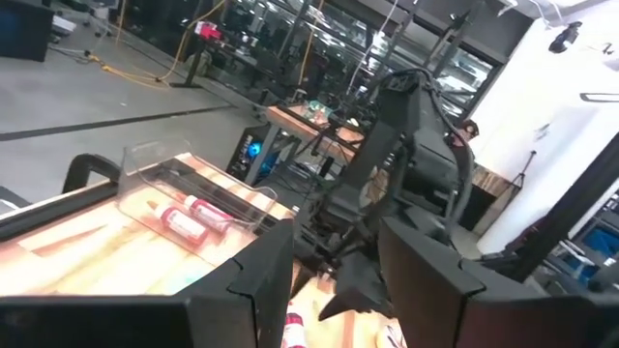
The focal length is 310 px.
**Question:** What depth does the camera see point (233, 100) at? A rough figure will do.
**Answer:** 5.0 meters.

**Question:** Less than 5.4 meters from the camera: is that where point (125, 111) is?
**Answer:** Yes.

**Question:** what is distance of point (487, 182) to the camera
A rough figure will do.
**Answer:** Depth: 4.0 meters.

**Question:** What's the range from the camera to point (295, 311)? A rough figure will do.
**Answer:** Looks like 0.5 meters.

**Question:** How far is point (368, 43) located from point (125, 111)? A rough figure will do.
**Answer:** Close to 3.0 meters.

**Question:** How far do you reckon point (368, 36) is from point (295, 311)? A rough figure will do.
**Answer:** Just about 4.3 meters.

